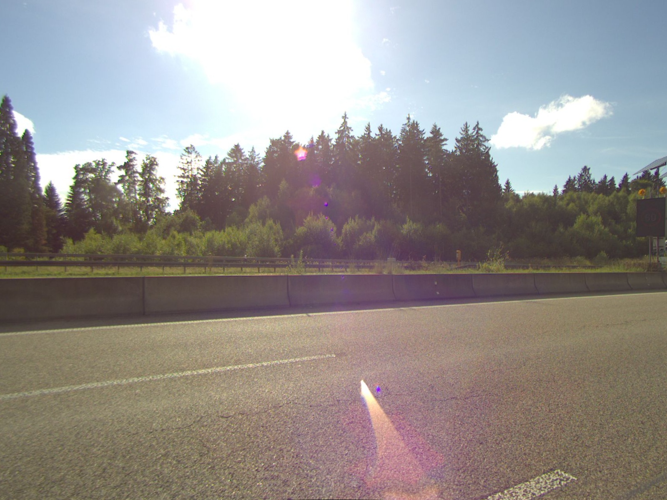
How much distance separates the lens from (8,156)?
77563 millimetres

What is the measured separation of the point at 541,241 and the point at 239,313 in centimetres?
7708

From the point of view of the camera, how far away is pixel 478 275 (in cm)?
1468

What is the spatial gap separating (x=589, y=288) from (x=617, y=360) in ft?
45.3

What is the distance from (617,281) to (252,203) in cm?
6176

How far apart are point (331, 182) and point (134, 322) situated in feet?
231

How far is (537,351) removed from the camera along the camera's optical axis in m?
6.38

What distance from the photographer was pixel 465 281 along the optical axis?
14.4 m

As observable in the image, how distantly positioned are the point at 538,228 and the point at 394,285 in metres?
76.2

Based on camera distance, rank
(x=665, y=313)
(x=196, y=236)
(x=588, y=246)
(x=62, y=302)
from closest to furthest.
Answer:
(x=62, y=302), (x=665, y=313), (x=196, y=236), (x=588, y=246)

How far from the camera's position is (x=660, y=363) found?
5783 millimetres

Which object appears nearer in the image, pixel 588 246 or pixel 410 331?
pixel 410 331

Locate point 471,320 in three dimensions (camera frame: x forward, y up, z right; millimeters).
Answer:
(8957, -1487, 3032)

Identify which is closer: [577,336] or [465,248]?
[577,336]

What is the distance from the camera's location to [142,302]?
362 inches

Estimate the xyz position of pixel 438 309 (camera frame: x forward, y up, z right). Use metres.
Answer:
(10.53, -1.47, 2.71)

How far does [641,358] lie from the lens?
5961 millimetres

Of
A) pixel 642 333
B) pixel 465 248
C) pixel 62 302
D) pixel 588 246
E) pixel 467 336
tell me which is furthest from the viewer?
pixel 588 246

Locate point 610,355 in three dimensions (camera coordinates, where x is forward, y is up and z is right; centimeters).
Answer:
(603, -150, 410)

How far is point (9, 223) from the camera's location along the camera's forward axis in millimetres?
75932

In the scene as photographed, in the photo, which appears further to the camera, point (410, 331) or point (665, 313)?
point (665, 313)

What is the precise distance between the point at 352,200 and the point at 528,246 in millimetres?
32228

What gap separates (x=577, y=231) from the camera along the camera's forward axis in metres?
78.0
